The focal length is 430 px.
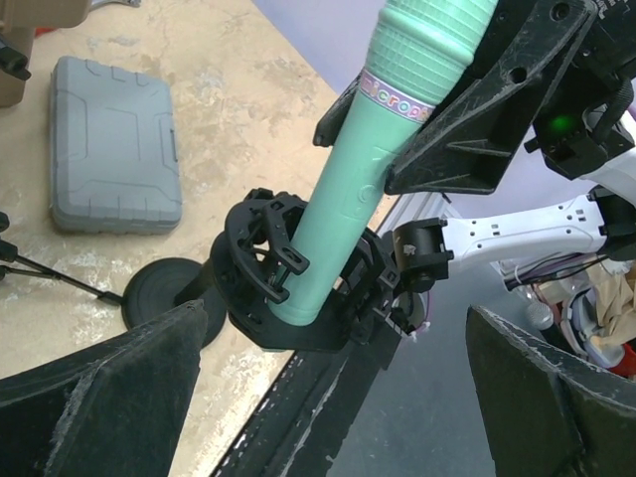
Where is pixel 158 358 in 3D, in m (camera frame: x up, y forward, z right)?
(-0.031, 0.113, -0.040)

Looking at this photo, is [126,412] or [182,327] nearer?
[126,412]

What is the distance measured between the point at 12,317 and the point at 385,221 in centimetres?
52.0

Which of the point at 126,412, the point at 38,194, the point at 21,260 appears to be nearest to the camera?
the point at 126,412

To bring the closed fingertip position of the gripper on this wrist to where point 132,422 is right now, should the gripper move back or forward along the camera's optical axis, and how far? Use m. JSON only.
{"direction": "back", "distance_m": 0.047}

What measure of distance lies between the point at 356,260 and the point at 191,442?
30.1 cm

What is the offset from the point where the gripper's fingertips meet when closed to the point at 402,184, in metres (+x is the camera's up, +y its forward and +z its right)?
(0.050, 0.044, 0.032)

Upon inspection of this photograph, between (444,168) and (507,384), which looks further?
(444,168)

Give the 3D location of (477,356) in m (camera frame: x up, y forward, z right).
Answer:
(-0.037, 0.128, 0.050)

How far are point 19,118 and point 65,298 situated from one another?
0.204m

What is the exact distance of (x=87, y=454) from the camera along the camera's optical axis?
85mm

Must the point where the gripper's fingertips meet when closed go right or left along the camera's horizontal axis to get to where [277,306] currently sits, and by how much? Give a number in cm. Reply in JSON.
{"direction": "left", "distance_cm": 2.7}

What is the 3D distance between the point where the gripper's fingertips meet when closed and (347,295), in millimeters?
111

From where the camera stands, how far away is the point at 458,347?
695 millimetres

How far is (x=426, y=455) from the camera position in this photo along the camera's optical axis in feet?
1.879

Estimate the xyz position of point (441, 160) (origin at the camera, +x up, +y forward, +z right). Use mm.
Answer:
(36, 195, 58)

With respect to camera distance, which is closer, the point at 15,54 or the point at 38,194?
the point at 15,54

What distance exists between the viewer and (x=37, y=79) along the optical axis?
51.1 cm

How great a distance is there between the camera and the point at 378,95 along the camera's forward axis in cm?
18.4

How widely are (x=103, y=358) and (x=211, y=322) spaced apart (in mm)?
412

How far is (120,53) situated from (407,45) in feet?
1.759

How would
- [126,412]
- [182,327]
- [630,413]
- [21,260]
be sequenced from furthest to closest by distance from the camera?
[21,260] > [182,327] > [126,412] > [630,413]

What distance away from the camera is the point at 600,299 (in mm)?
871

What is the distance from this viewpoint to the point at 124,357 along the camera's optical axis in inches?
3.86

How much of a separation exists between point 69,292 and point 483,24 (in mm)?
434

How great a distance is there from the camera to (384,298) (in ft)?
0.808

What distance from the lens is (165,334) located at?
11.8 centimetres
